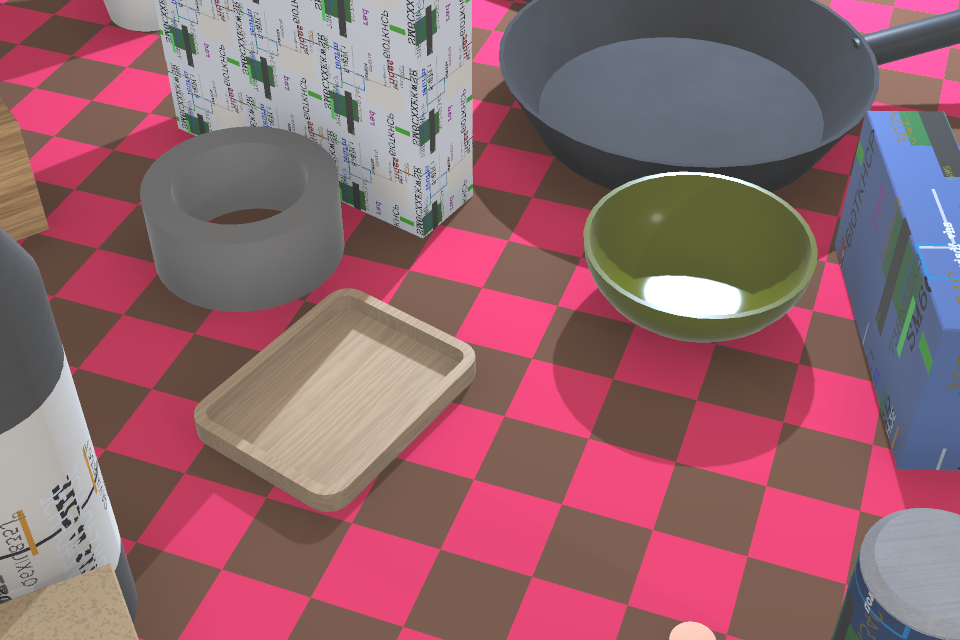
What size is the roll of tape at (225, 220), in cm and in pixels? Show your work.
Physical size: about 10.5 cm
Edge pixels: (147, 228), (340, 209)
Size in the image = sqrt((340 - 147)^2 + (228 - 209)^2) = 194 px
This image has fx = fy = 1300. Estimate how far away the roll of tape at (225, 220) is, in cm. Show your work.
Depth = focal length * physical size / size in the image = 1300 * 10.5 / 194 = 70.4 cm
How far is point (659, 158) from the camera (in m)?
0.817
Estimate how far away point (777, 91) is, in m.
0.873
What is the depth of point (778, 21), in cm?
89.6
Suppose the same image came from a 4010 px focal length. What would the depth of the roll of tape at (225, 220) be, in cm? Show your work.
Depth = focal length * physical size / size in the image = 4010 * 10.5 / 194 = 217.0 cm
